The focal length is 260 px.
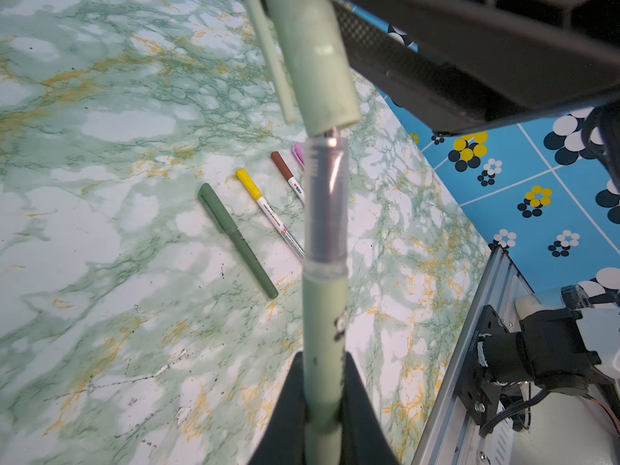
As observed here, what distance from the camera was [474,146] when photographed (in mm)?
588

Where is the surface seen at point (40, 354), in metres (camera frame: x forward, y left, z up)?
(0.191, 0.181, -0.076)

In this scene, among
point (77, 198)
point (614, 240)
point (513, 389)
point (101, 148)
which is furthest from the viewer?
point (614, 240)

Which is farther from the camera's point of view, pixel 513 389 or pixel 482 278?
pixel 482 278

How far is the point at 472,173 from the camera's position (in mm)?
612

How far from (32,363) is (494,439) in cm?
51.2

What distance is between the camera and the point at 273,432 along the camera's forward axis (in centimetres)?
6.4

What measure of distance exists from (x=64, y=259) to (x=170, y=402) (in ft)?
0.44

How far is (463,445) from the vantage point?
339mm

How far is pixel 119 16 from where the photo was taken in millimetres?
324

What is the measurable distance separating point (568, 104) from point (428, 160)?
0.67m

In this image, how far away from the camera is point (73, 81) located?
0.27m

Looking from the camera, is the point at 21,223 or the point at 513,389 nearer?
the point at 21,223

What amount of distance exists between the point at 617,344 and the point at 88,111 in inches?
23.78

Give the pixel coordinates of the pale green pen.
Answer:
(326,306)

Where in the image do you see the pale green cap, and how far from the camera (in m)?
(311, 60), 0.053 m

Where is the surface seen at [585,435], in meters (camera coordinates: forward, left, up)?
(0.488, -0.516, -0.357)

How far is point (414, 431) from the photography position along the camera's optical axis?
0.31m

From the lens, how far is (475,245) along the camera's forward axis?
1.865 feet
